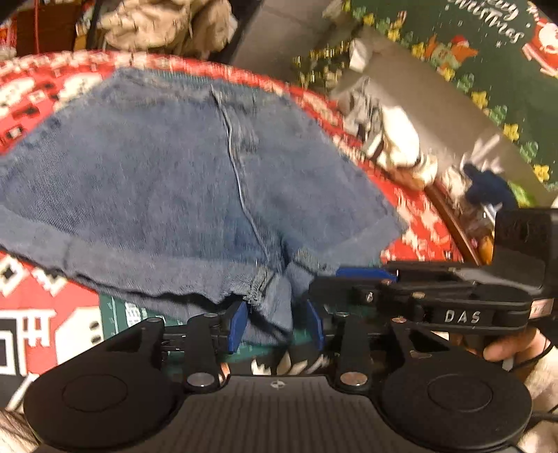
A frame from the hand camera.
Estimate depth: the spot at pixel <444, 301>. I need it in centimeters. 11.6 centimeters
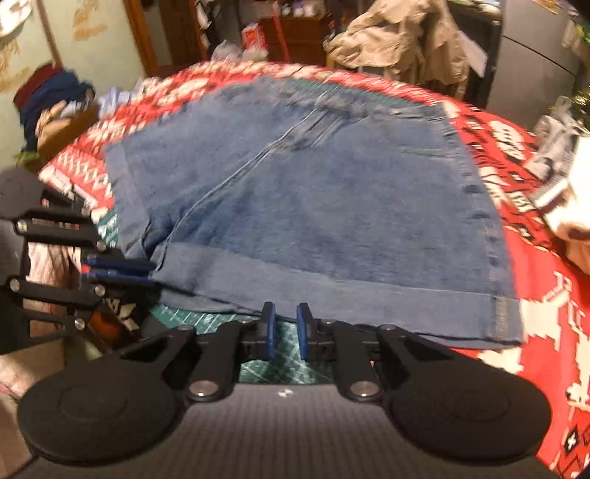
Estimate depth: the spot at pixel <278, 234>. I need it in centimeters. 21.6 centimeters
